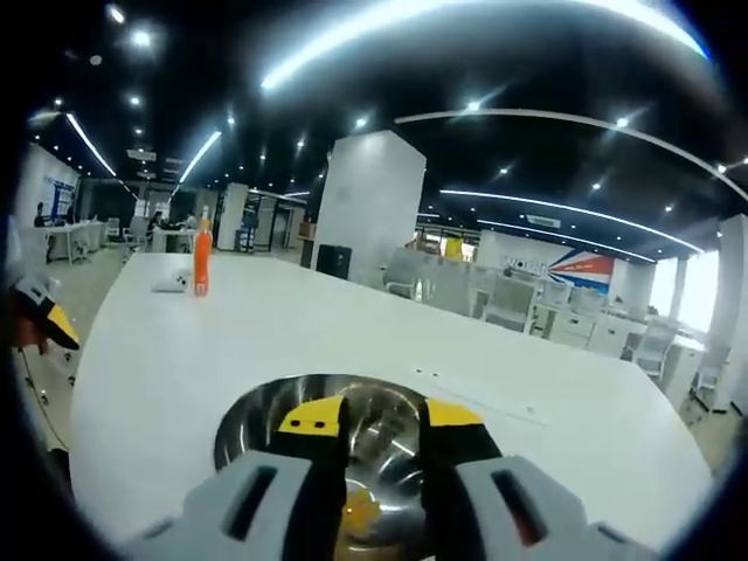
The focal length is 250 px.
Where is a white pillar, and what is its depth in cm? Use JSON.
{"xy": [375, 174], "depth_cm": 299.7}
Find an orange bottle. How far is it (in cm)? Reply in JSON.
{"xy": [203, 239], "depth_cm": 57.9}
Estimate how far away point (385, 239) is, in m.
3.288
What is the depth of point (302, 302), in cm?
81.6
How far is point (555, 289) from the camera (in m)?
1.901
